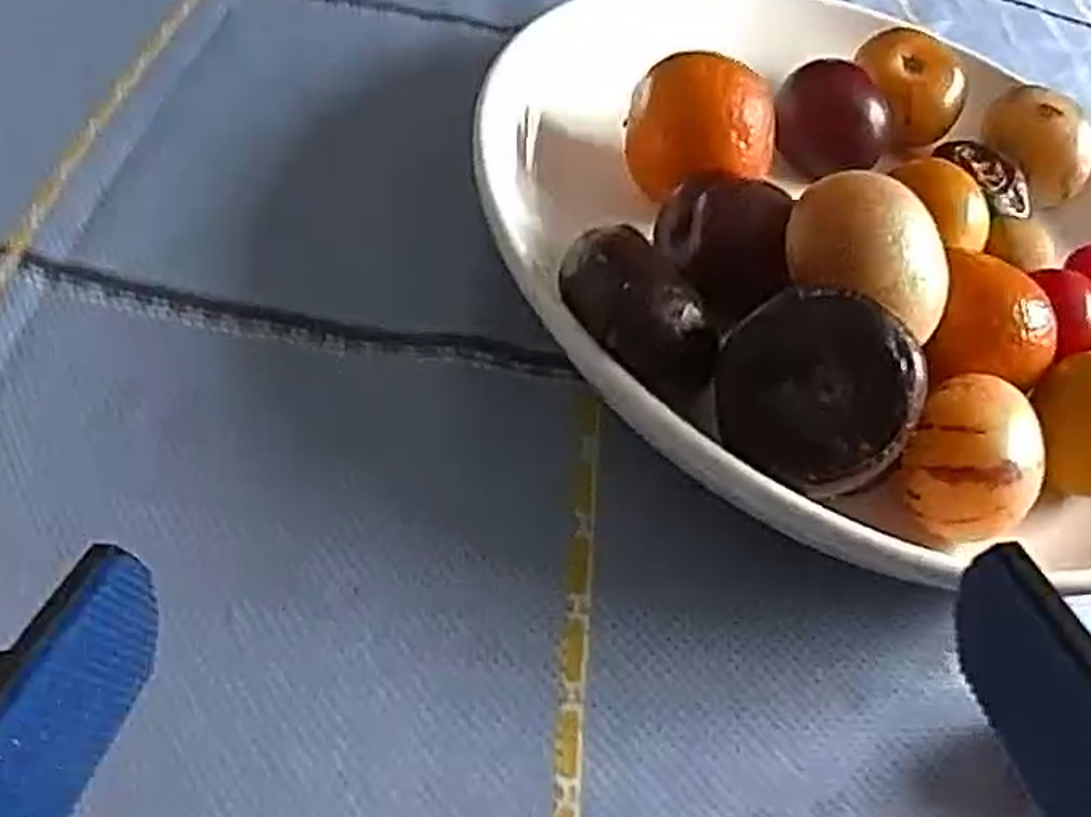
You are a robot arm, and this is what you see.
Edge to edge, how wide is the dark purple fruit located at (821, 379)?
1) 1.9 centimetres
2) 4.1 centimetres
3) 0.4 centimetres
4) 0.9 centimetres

2

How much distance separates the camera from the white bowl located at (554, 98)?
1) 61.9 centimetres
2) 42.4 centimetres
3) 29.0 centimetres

3

